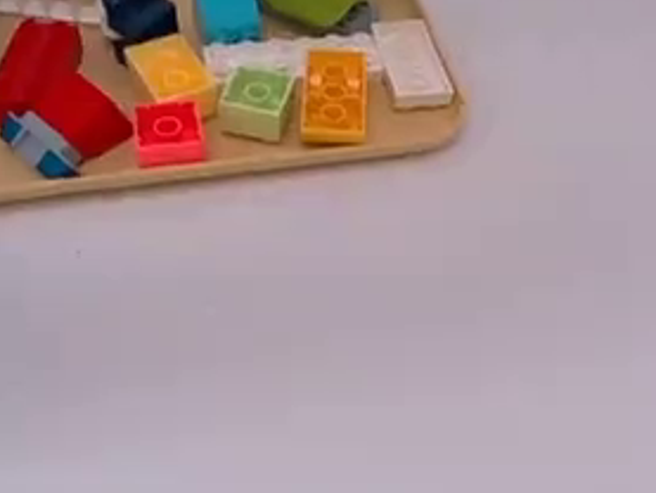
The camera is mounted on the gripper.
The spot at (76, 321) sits 0.410 m from the camera.
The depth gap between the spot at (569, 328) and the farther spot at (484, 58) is 0.123 m.
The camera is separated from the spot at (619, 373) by 0.402 m.
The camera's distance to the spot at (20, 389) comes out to 0.387 m.
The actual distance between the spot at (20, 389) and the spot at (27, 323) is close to 0.033 m.
